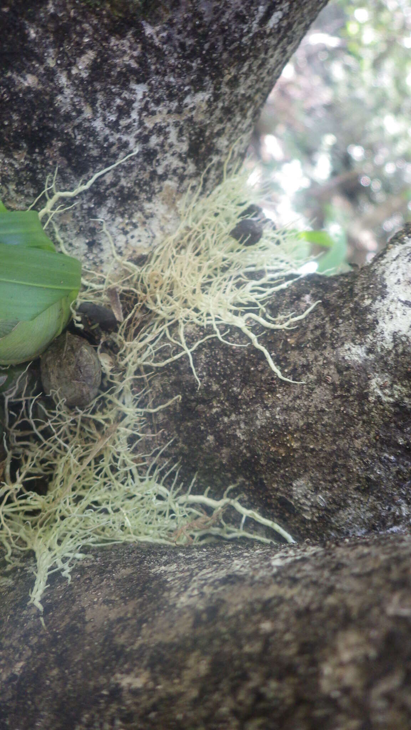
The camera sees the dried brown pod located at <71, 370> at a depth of 19.5 cm.
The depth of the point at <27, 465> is 19.7 cm.
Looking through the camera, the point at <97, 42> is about 18.7 cm away.
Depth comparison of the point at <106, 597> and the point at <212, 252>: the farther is the point at <212, 252>.
